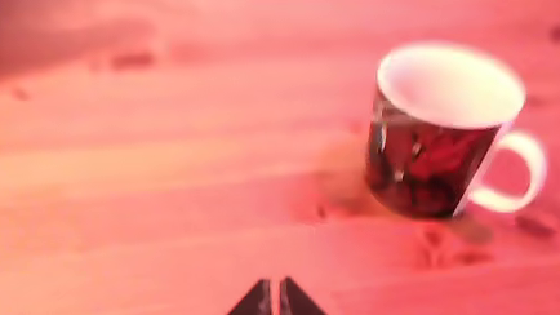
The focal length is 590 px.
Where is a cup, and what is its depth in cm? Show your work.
Location: (448, 105)
Opposite edges: (456, 45), (456, 214)
Span in pixels = 214 - 45 = 169 px
Physical span ~ 10.4 cm
Depth = focal length * physical span / span in pixels = 590 * 10.4 / 169 = 36.3 cm
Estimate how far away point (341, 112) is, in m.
0.434
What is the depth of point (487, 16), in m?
0.562
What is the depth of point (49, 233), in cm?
33.2
